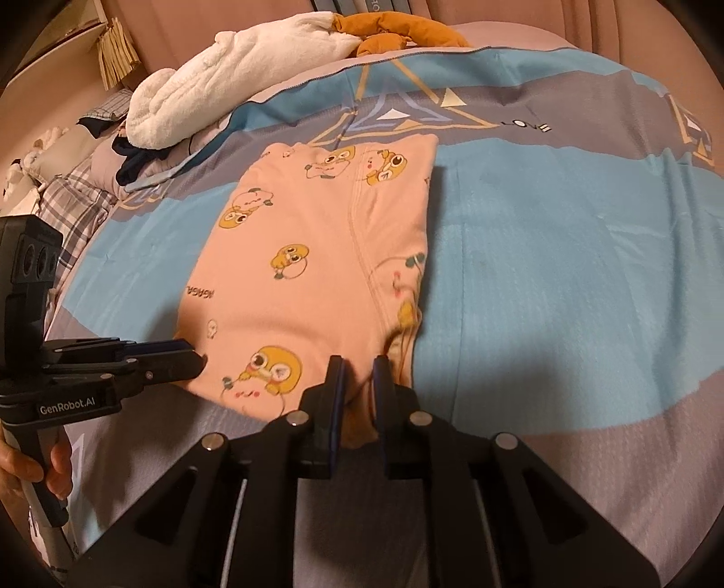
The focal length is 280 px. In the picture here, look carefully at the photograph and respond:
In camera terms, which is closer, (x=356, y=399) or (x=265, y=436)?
(x=265, y=436)

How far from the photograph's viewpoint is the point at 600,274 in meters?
0.12

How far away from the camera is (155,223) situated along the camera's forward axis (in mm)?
338

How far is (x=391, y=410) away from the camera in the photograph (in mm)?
82

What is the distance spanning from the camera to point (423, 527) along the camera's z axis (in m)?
0.08

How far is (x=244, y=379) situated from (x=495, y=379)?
0.393ft

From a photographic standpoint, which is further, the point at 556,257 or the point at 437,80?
the point at 437,80

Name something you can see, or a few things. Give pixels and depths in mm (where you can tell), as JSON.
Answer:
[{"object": "white fluffy blanket", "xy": [234, 86], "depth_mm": 369}, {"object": "orange plush", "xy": [398, 37]}, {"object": "bedspread", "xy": [567, 252], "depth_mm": 132}]

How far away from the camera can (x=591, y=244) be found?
0.13 m

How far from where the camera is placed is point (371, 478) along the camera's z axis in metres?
0.10

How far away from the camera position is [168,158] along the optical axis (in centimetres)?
50.1

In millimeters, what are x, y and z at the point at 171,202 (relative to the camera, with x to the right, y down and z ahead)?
(-312, -151, 356)

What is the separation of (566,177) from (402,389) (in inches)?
8.46

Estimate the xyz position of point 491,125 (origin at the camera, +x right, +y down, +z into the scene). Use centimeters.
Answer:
(14.3, -18.9, 24.3)

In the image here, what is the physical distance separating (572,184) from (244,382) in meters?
0.27

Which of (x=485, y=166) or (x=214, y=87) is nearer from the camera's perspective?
(x=485, y=166)

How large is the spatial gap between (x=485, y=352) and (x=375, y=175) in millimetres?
129

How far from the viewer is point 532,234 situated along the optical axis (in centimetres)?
14.7
